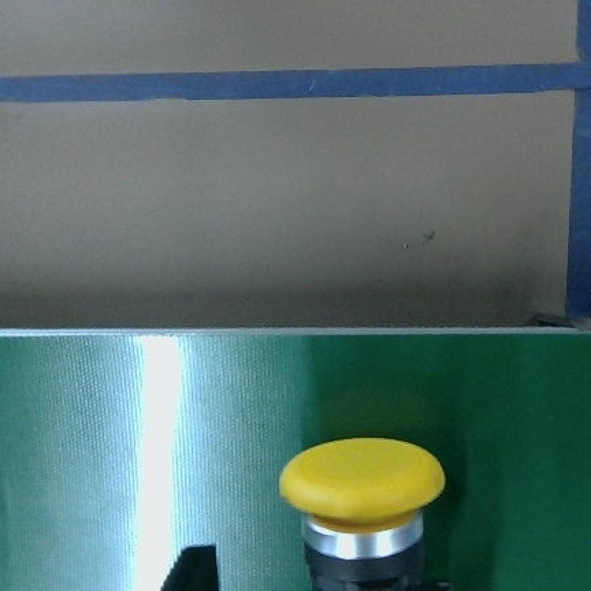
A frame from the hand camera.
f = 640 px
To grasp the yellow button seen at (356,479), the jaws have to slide left.
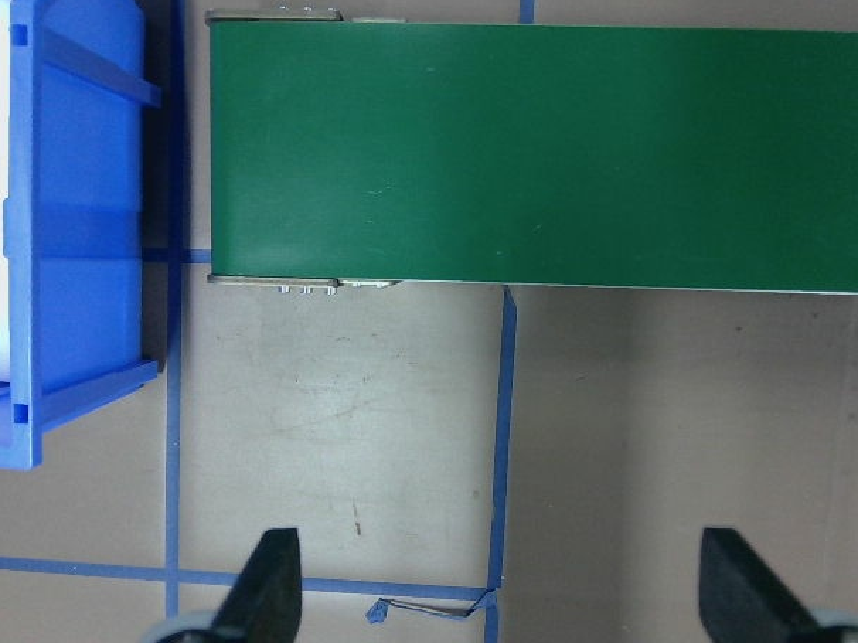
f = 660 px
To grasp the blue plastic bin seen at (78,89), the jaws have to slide left.
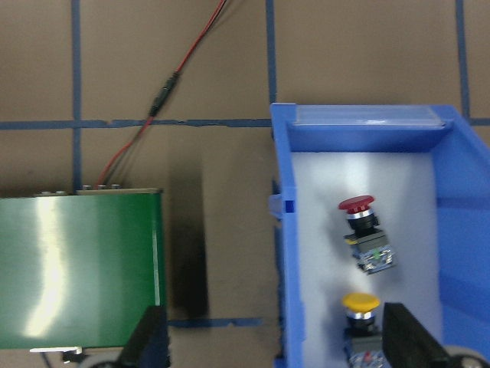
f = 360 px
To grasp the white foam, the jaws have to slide right.
